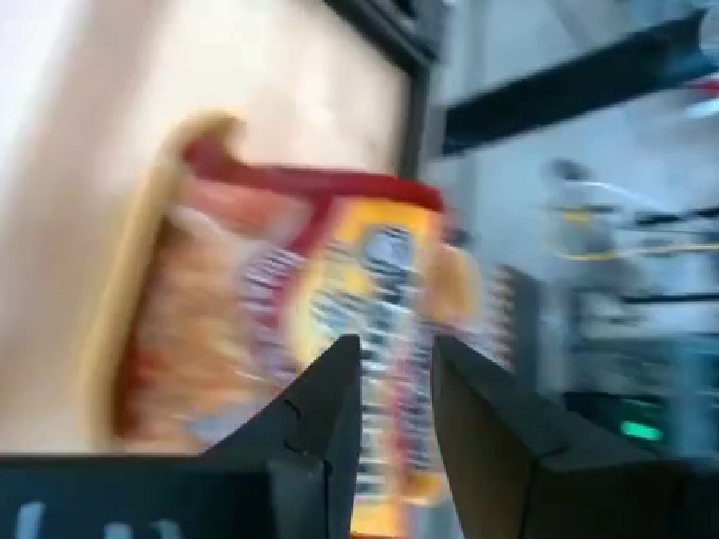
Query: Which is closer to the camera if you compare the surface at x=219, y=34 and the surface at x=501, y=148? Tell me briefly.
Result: The surface at x=219, y=34 is closest.
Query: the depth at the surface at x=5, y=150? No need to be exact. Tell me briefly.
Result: It's 20 cm away.
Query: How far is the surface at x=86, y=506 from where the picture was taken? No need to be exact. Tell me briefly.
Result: It's 3 cm away.
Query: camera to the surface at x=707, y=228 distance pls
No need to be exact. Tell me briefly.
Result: It's about 303 cm away.
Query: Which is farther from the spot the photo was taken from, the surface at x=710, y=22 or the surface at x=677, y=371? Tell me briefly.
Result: That's the surface at x=677, y=371.
